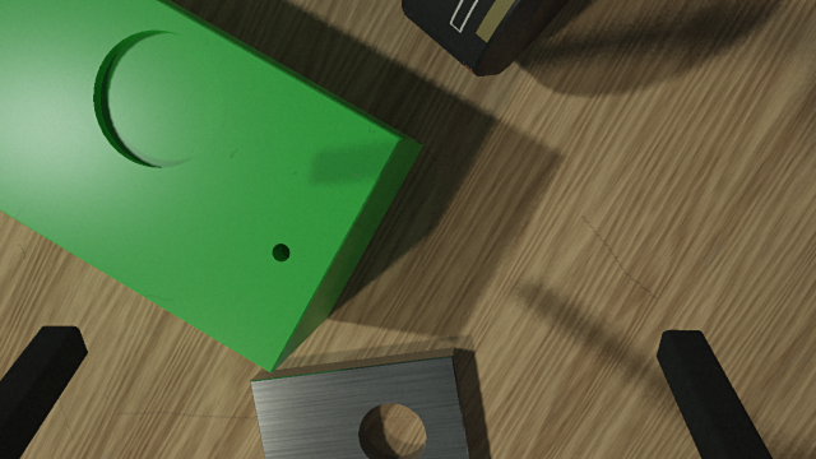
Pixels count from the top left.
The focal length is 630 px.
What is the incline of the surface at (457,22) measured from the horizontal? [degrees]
63
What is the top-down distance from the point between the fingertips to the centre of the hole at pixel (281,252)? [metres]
0.034
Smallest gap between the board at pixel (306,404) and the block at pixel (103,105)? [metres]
0.017
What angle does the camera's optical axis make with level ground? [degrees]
81
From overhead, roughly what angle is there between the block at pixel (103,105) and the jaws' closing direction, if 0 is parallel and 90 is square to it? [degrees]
29
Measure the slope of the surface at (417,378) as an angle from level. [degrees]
0
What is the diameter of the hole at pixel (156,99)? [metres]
0.036
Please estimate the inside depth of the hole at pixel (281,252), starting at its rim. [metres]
0.008
